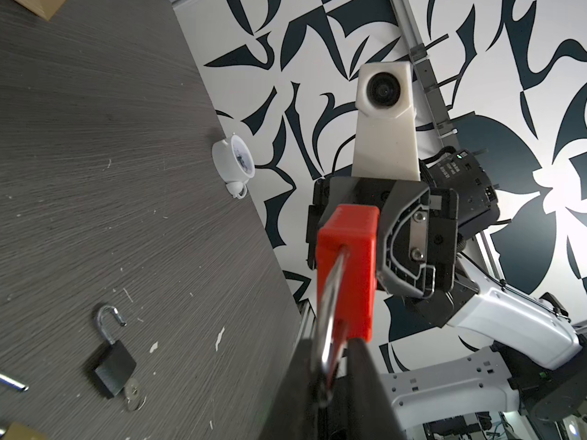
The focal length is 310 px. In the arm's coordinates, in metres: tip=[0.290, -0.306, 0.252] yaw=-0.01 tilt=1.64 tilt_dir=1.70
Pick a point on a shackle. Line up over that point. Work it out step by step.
Shackle: at (331, 299)
Going straight down, the gripper lands: left of the picture
Offset right in the picture ≈ -0.015 m (measured in the arm's xy plane; from this camera angle, the point appears right of the landing spot)
Offset up in the picture ≈ 0.004 m
Picture right, in the arm's axes = (cos(yaw), sin(yaw)) = (cos(-0.01), sin(-0.01)) = (1.000, -0.010)
Picture up, in the arm's axes = (-sin(yaw), cos(yaw)) = (0.010, 1.000)
Move = offset right · picture right + offset up · picture up = -0.015 · (1.000, -0.010) + 0.004 · (0.010, 1.000) = (-0.015, 0.004) m
Goal = tip + move = (0.290, -0.306) + (-0.015, 0.004) = (0.275, -0.302) m
Distance to move = √((-0.015)² + 0.004²) = 0.016 m
Lined up before the move (within 0.02 m)? 0.016 < 0.02, so yes
